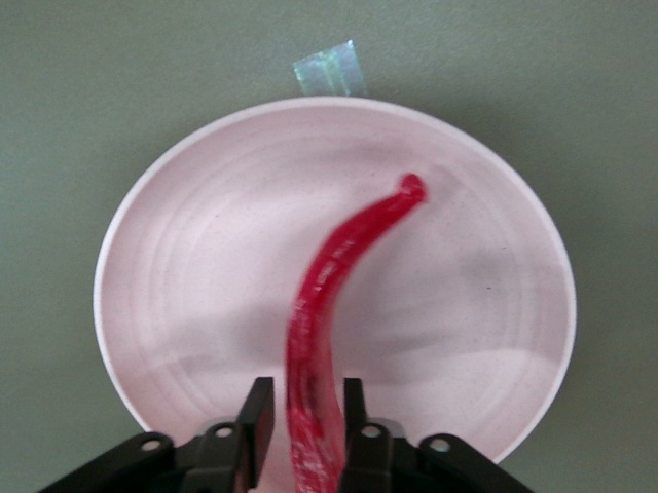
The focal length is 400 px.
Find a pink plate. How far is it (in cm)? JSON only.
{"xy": [195, 276], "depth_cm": 17.4}
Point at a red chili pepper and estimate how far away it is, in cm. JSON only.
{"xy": [319, 317], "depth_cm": 16.8}
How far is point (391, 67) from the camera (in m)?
0.147
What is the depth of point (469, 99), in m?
0.150
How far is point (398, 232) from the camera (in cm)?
16.7
